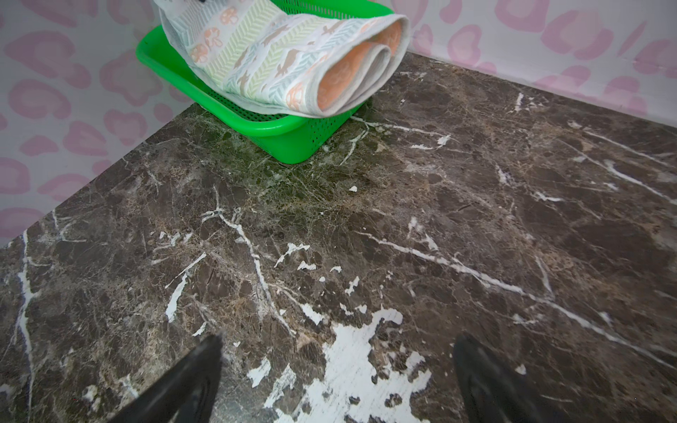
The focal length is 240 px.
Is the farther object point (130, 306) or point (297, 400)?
point (130, 306)

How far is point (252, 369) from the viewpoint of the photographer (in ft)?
0.74

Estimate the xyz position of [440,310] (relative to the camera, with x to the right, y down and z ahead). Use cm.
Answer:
(10.0, 9.0, 22.9)

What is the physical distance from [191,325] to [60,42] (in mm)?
435

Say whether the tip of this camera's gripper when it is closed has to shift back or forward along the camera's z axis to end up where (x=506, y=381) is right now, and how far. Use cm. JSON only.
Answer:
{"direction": "back", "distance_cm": 2.6}

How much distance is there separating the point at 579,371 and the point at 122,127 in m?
0.70

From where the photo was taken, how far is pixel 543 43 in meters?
0.34

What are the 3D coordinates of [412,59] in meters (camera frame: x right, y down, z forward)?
(0.136, -0.256, 0.424)

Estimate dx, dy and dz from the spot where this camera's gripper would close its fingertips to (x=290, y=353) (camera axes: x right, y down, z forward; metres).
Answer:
(-0.044, 0.078, 0.135)

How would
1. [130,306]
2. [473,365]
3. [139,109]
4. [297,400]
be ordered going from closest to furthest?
[473,365] < [297,400] < [130,306] < [139,109]

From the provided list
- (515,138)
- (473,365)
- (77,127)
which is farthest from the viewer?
(77,127)

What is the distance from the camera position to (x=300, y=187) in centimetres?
32.2

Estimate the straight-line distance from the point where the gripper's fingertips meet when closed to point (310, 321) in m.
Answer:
0.16

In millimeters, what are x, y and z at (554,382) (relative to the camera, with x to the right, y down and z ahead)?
(178, 131, 193)

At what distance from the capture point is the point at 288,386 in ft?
0.71

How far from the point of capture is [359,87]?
0.27 m

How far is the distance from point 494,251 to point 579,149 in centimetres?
18.0

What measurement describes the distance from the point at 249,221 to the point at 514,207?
1.042 ft

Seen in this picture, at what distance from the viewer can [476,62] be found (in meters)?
0.41

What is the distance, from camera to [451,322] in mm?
223

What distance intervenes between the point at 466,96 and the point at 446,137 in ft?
0.29

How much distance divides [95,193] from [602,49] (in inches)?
29.57

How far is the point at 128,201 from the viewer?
1.163 feet

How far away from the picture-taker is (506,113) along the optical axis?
0.34m

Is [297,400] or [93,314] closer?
[297,400]

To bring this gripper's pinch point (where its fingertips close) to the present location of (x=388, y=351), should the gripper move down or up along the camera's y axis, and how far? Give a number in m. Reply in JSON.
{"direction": "down", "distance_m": 0.070}

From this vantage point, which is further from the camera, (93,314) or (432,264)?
(93,314)
